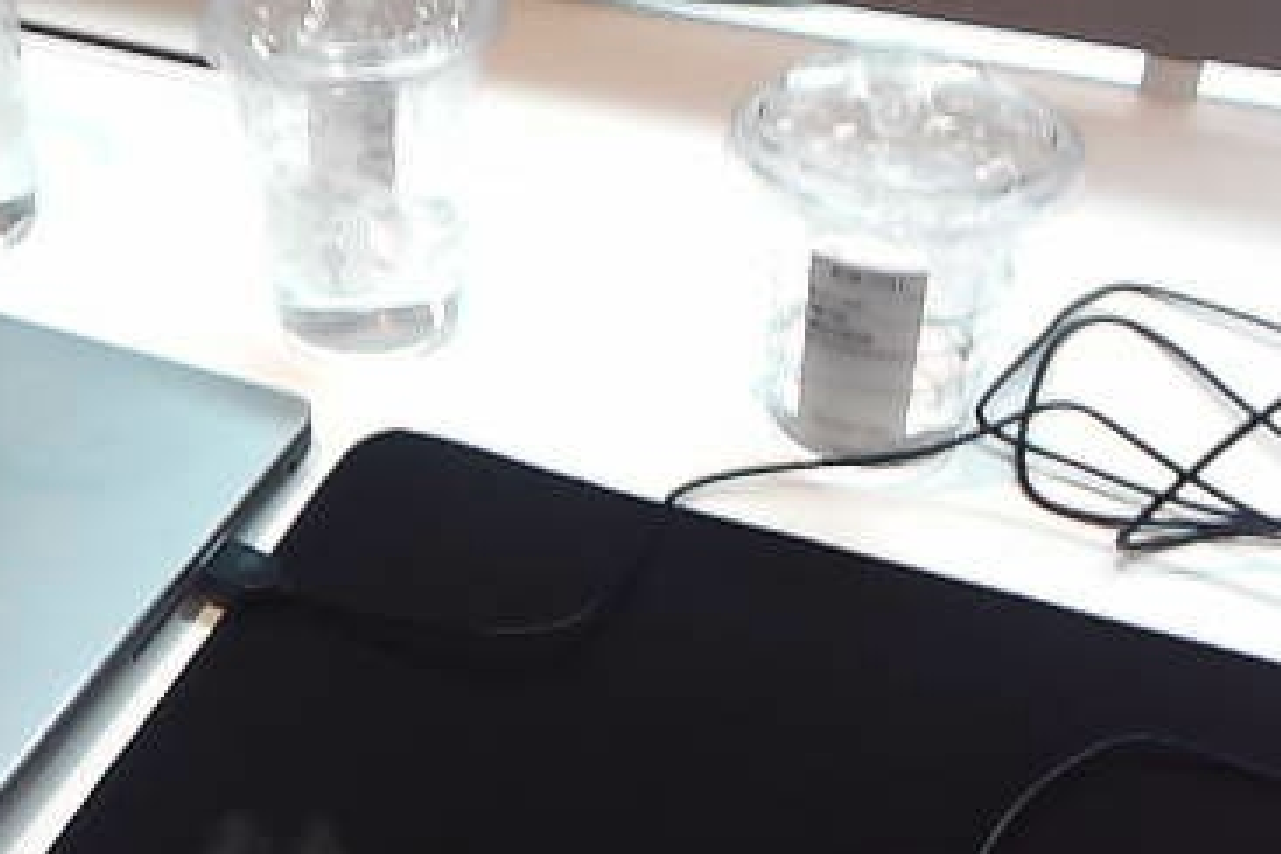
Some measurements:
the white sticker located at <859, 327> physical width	30 mm
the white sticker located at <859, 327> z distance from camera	452 mm
